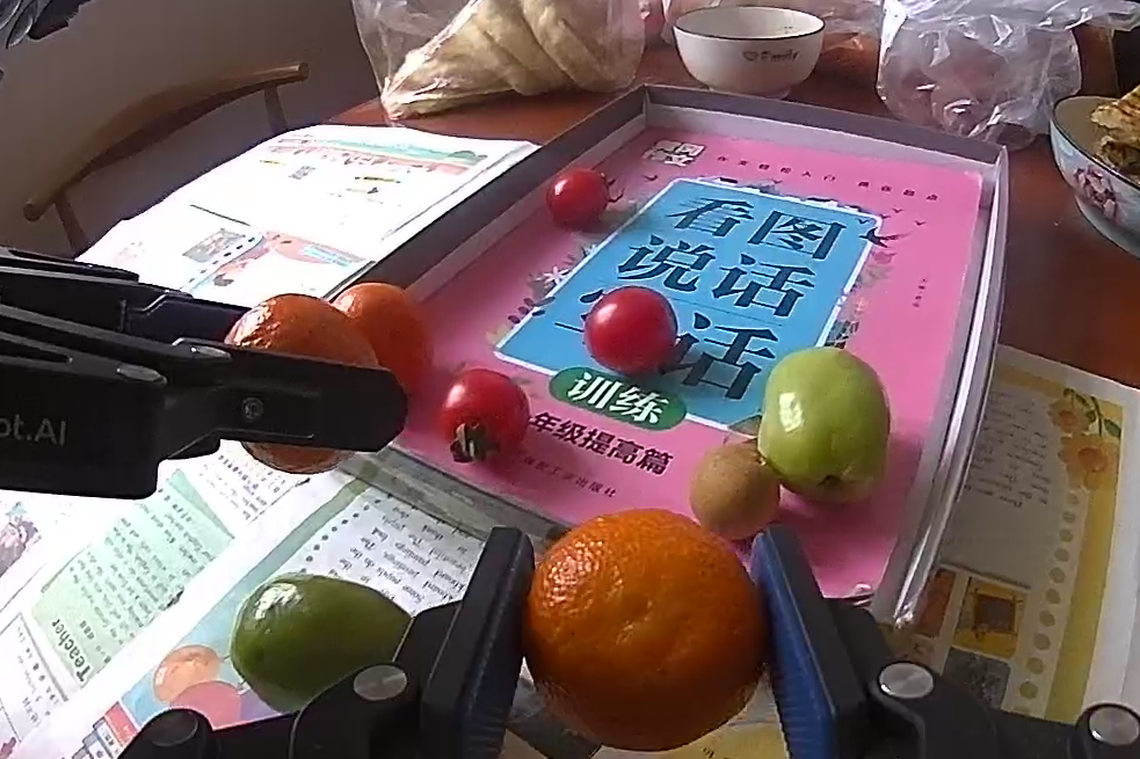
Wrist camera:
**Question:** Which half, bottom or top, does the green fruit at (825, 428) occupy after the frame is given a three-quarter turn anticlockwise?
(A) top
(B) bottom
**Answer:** B

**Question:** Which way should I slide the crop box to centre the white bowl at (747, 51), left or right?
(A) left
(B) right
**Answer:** B

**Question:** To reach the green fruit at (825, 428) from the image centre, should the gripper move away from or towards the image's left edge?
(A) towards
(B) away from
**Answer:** B

